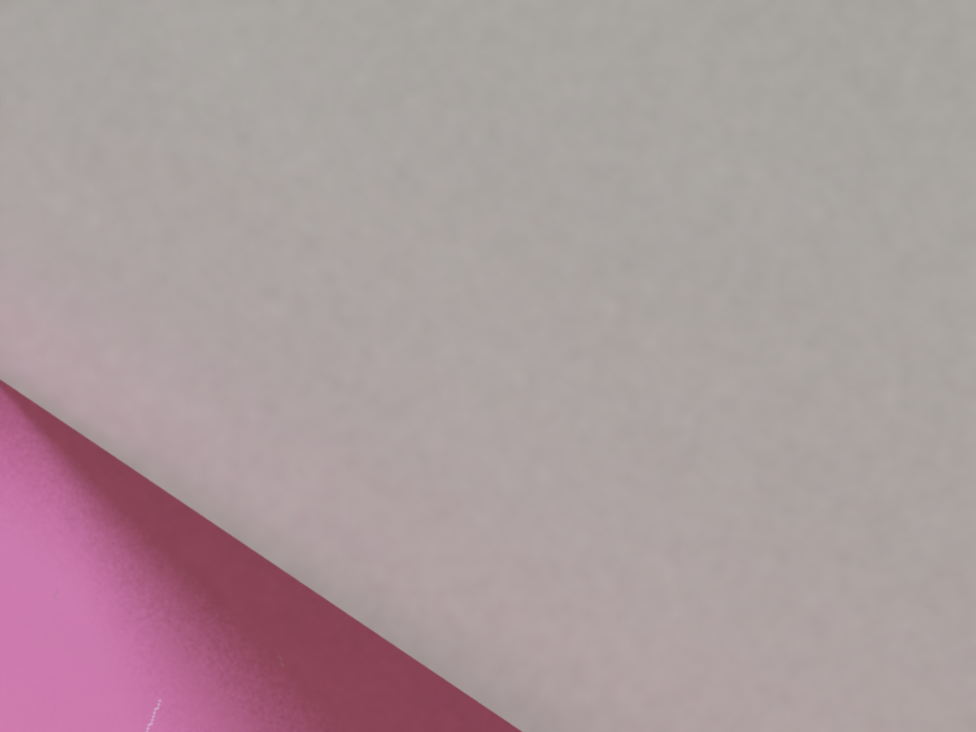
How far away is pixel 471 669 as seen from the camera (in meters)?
0.392

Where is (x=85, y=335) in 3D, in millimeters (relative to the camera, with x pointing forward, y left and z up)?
(393, 67, 5)

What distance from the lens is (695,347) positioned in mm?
278

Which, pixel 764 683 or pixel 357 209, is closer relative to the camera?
pixel 357 209

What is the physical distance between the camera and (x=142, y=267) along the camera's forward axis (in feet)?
1.179

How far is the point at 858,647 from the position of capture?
30.5 centimetres

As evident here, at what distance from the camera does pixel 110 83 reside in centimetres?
32.3

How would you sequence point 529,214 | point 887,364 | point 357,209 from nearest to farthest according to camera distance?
1. point 887,364
2. point 529,214
3. point 357,209

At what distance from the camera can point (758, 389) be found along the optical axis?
0.276 meters

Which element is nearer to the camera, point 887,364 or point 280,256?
point 887,364

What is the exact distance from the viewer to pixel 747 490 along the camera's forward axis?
29.4cm

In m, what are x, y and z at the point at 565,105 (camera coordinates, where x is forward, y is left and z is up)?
(0.260, -0.009, 0.029)

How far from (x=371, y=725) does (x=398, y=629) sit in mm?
17

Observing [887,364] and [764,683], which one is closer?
[887,364]

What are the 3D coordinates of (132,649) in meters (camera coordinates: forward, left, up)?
(0.404, 0.061, -0.049)

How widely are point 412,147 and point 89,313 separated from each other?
0.379 feet

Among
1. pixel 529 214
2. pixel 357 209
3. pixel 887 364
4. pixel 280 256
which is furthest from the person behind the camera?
pixel 280 256

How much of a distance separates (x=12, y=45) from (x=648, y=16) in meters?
0.126

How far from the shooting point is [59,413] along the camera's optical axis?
1.400ft

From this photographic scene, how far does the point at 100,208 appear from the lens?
13.94 inches

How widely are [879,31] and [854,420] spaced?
0.202ft

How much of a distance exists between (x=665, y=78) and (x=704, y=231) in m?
0.022

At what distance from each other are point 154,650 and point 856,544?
0.517 feet
